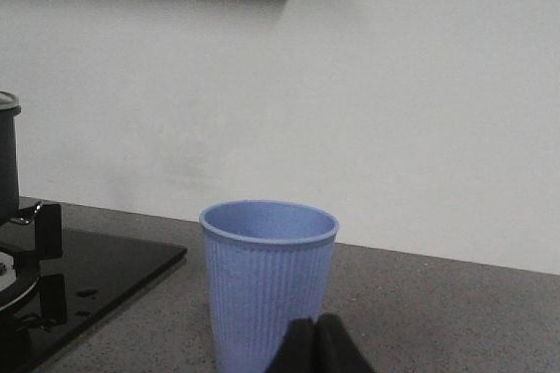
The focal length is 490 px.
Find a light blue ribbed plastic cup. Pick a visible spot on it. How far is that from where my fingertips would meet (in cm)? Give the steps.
Where the fingertips would meet: at (321, 352), depth ≈ 11.7 cm
Light blue ribbed plastic cup: at (268, 248), depth ≈ 25.0 cm
Ahead = object depth − fingertip depth = 25.0 − 11.7 = 13.3 cm
Right of the fingertips ≈ -2.7 cm
Down from the fingertips ≈ -1.8 cm
Straight-line distance = √(ahead² + right² + down²) = √(13.3² + (-2.7)² + (-1.8)²) = 13.7 cm
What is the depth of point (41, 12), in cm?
57.9
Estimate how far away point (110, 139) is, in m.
0.604
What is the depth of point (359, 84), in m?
0.542
